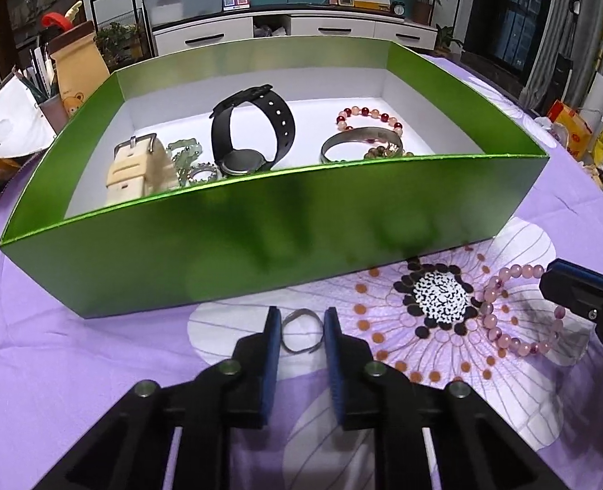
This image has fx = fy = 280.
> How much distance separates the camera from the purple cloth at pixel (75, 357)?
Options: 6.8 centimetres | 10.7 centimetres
10.7 centimetres
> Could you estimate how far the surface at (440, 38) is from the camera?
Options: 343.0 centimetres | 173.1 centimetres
173.1 centimetres
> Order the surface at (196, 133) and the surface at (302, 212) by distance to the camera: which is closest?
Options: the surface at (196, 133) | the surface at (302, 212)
the surface at (302, 212)
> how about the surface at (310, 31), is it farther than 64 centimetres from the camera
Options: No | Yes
Yes
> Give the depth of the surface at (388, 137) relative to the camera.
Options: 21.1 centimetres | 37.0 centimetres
21.1 centimetres
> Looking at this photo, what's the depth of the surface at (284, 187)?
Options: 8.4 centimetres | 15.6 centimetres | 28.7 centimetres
8.4 centimetres
